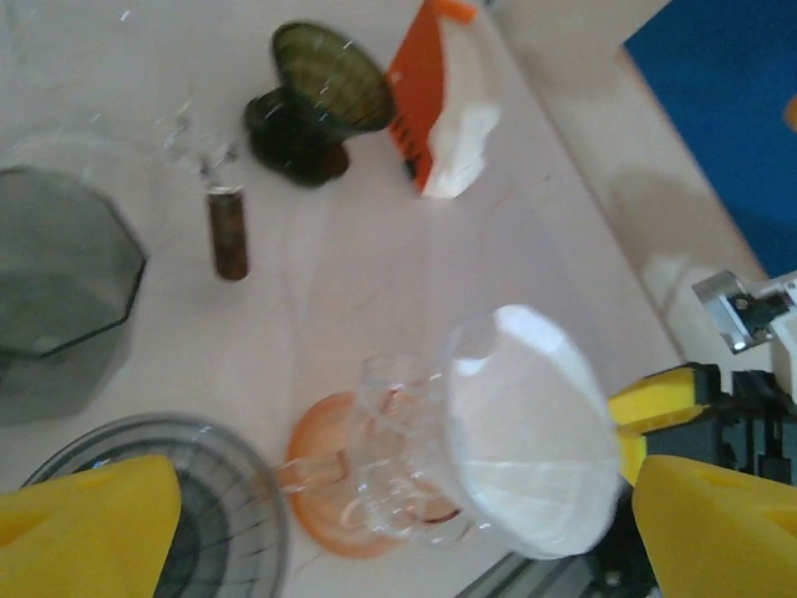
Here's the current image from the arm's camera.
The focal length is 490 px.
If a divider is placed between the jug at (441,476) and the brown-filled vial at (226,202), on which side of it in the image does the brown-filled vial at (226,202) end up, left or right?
left
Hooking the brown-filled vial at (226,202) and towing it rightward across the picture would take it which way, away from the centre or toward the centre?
toward the centre
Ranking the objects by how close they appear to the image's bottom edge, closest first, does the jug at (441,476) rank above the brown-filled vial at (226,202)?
yes
